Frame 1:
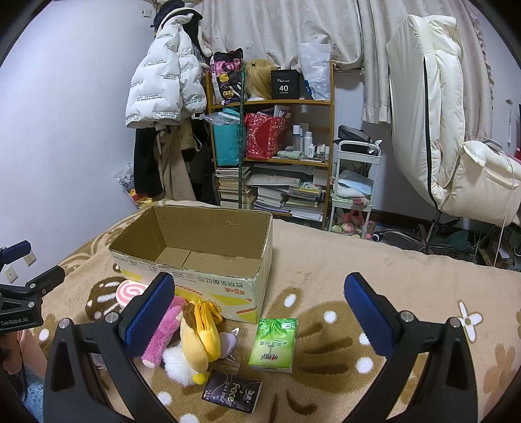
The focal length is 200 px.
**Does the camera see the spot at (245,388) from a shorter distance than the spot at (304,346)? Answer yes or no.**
yes

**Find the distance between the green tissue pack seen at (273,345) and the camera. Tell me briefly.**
Depth: 210mm.

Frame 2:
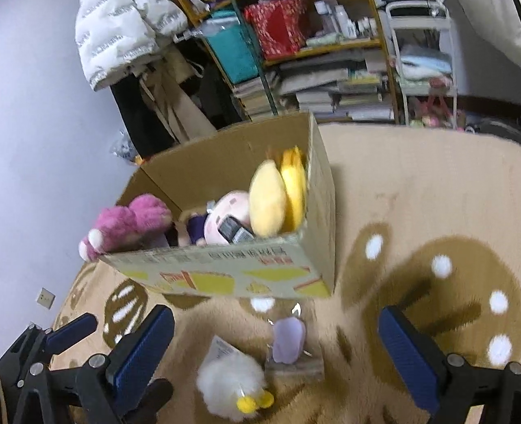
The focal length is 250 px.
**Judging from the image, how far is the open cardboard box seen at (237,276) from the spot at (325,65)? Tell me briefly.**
The distance is about 984mm.

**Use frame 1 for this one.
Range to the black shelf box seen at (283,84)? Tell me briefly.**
About 851mm.

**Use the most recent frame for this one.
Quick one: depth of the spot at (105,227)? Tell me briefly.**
Approximately 205mm.

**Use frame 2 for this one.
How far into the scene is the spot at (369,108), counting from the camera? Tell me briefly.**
903mm or so.

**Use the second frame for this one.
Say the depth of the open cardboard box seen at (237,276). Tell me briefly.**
About 201mm.

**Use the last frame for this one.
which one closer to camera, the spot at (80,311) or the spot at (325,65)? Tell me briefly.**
the spot at (80,311)

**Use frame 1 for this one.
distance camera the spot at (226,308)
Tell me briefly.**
About 258mm from the camera.

